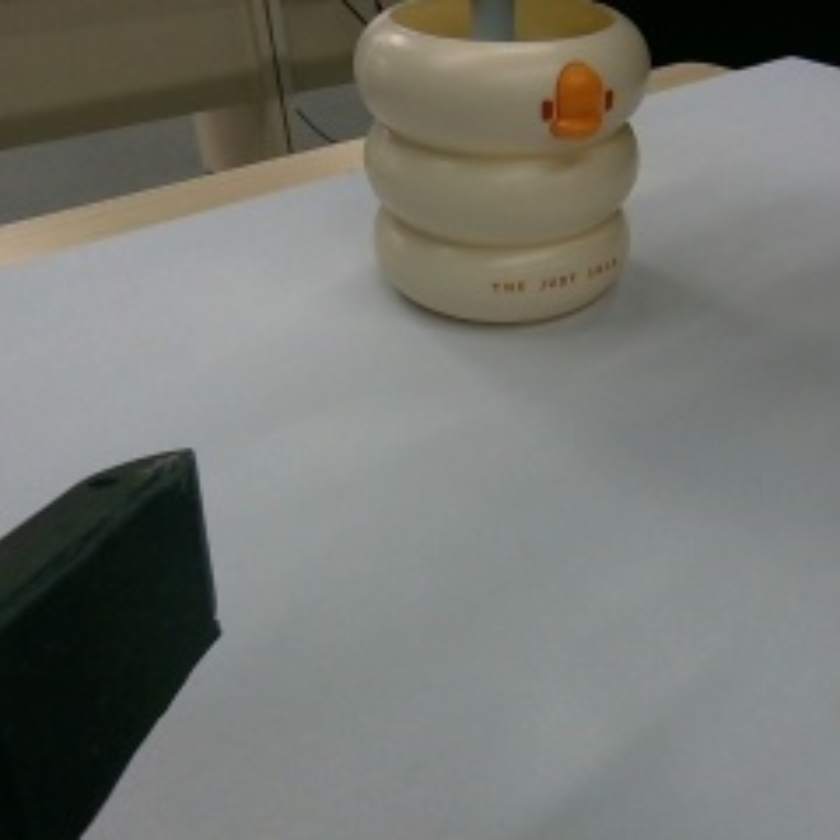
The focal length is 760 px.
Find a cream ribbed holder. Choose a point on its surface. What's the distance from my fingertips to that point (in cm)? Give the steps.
Where the fingertips would meet: at (582, 470), depth ~ 11.4 cm
Cream ribbed holder: at (498, 148), depth ~ 24.6 cm
Forward = object depth - fingertip depth = 24.6 - 11.4 = 13.2 cm
Right of the fingertips ~ -1.6 cm
Down from the fingertips ~ -9.5 cm
Total distance = sqrt(forward**2 + right**2 + down**2) = sqrt(13.2**2 + (-1.6)**2 + (-9.5)**2) = 16.3 cm
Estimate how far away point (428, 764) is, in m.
0.162
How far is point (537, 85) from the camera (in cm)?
23.3
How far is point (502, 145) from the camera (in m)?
0.245
